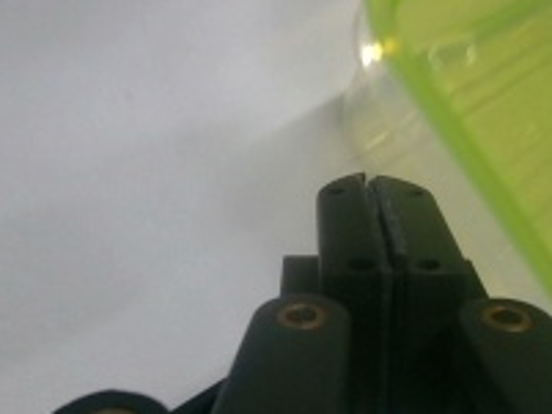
Let me know the depth of point (72,37). Report lengths in cm. Tell me briefly. Answer: 16.0 cm, roughly.
Point (141,371) from point (383,319), distance? Report lengths in cm. Tell me briefly. Answer: It comes to 7.7 cm.
In this photo, does point (336,283) lie less than 4.5 cm from the point the shot was taken from? Answer: No
Find the depth of point (383,319). Report lengths in cm. Tell me briefly. Answer: Its depth is about 7.9 cm.
point (295,187) further from lens than point (141,371) Answer: Yes
